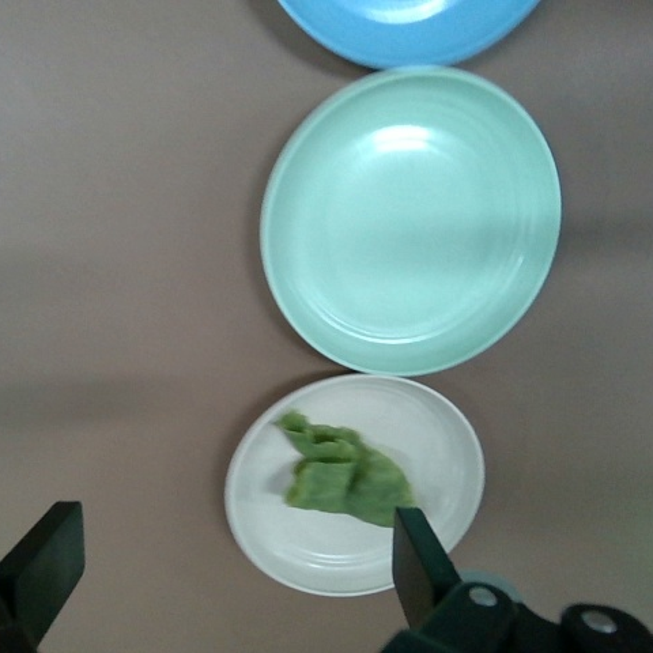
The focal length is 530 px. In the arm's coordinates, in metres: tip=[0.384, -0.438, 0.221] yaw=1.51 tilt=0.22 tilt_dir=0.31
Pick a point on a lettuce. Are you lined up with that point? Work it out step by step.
Lettuce: at (343, 476)
Where the gripper would land: (232, 330)
Error right in the picture ≈ 0.077 m
Error up in the picture ≈ -0.108 m
Picture right, in the arm's axes = (cos(yaw), sin(yaw)) = (cos(1.51), sin(1.51)) = (0.061, 0.998)
Picture up, in the arm's axes = (-sin(yaw), cos(yaw)) = (-0.998, 0.061)
Move = error right · picture right + error up · picture up = 0.077 · (0.061, 0.998) + (-0.108) · (-0.998, 0.061) = (0.112, 0.070) m
New position = tip + move = (0.384, -0.438) + (0.112, 0.070) = (0.496, -0.368) m
Distance to move = √(0.112² + 0.070²) = 0.132 m
Lined up (within 0.02 m)? 0.132 ≥ 0.02, so no
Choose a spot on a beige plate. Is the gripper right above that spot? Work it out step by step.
Beige plate: at (440, 436)
Where the gripper would land: (232, 330)
Error right in the picture ≈ 0.156 m
Error up in the picture ≈ -0.089 m
Picture right, in the arm's axes = (cos(yaw), sin(yaw)) = (cos(1.51), sin(1.51)) = (0.061, 0.998)
Picture up, in the arm's axes = (-sin(yaw), cos(yaw)) = (-0.998, 0.061)
Move = error right · picture right + error up · picture up = 0.156 · (0.061, 0.998) + (-0.089) · (-0.998, 0.061) = (0.098, 0.150) m
New position = tip + move = (0.384, -0.438) + (0.098, 0.150) = (0.482, -0.288) m
Distance to move = √(0.098² + 0.150²) = 0.179 m
Lined up (within 0.02 m)? 0.179 ≥ 0.02, so no
